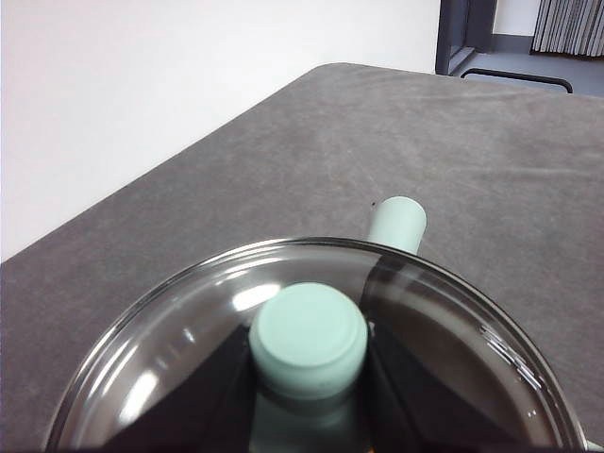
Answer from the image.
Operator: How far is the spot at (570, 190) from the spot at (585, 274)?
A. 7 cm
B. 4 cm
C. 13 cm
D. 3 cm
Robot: C
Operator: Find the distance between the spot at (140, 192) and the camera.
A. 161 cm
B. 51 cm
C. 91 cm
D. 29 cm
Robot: B
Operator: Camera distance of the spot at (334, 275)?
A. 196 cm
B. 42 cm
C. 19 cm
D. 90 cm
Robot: C
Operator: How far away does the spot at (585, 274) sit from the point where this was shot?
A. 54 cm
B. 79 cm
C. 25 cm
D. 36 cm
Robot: D
